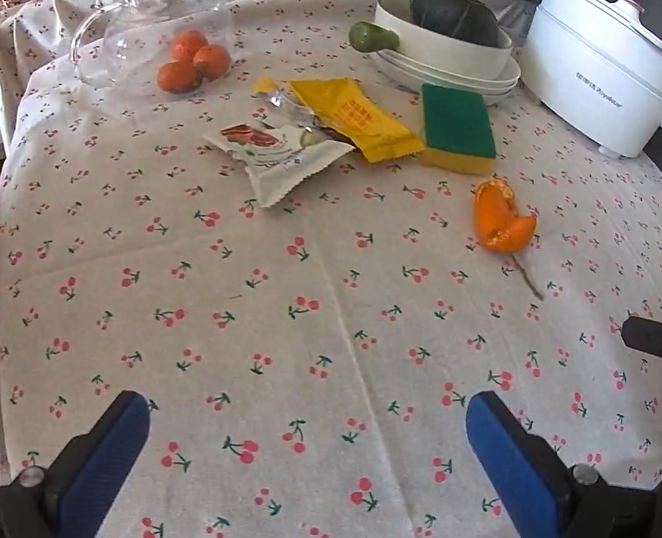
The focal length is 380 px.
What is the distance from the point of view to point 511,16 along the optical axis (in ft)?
1.531

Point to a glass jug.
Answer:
[138, 34]

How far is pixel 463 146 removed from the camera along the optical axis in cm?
27.9

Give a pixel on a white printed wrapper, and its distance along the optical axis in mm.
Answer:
[273, 154], 277 mm

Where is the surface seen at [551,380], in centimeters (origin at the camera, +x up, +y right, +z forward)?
(-7.0, 14.6, 21.0)

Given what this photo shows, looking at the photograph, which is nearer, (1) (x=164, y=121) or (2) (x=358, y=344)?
(2) (x=358, y=344)

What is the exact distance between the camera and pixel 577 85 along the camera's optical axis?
336mm

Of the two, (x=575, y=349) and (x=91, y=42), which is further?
(x=91, y=42)

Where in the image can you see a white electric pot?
[608, 77]

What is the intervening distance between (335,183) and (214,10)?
0.256 meters

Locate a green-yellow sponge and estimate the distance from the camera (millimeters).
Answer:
(458, 126), 290 millimeters

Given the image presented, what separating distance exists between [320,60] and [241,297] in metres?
0.304

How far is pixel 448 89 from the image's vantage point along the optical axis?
31.4 cm

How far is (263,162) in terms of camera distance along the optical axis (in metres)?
0.260

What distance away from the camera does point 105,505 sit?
2.64 inches

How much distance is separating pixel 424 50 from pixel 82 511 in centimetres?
38.6

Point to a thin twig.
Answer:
(525, 277)

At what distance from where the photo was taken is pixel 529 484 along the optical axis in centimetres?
6.7

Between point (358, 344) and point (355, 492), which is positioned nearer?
point (355, 492)

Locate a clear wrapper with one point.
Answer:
(283,101)

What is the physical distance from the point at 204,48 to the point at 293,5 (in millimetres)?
154

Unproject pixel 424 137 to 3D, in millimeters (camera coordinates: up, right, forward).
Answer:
(106, 76, 284)

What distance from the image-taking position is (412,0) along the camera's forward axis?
0.323m
